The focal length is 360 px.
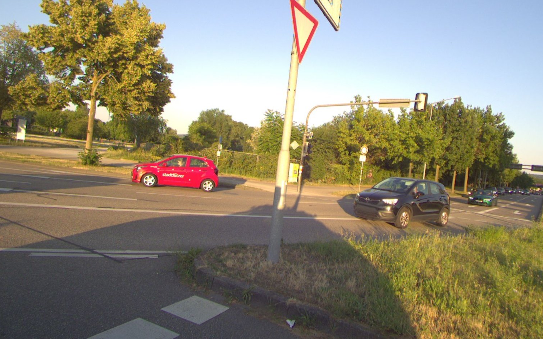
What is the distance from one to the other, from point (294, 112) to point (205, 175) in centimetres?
1141

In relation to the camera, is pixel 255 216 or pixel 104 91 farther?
pixel 104 91

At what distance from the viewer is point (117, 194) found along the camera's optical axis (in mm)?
11596

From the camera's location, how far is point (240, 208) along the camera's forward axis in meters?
11.8

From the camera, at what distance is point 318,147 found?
32357 millimetres

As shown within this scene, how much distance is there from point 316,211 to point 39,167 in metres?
13.9

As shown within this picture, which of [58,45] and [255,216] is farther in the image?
[58,45]

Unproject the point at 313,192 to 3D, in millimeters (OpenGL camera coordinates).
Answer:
(2828, -1479, -23414)

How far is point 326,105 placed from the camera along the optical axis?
21.5 metres

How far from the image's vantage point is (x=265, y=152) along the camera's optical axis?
33.1 metres

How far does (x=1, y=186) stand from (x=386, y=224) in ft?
37.4

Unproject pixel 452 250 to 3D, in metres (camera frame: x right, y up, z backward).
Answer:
(3.48, -1.49, -6.63)

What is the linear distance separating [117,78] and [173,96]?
3.40m

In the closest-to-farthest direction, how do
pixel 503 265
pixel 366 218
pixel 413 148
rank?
pixel 503 265, pixel 366 218, pixel 413 148

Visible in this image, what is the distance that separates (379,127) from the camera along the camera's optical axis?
33.1 metres

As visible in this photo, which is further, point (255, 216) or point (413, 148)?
point (413, 148)

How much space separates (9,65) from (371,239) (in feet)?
98.4

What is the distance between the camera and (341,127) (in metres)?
32.7

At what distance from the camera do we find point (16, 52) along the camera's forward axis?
28.2 m

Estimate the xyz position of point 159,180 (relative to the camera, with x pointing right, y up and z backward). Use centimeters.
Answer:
(-457, -45, -1504)

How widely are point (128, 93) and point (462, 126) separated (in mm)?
33956

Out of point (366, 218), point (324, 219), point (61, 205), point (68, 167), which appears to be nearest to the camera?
point (61, 205)

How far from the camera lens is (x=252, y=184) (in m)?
23.4
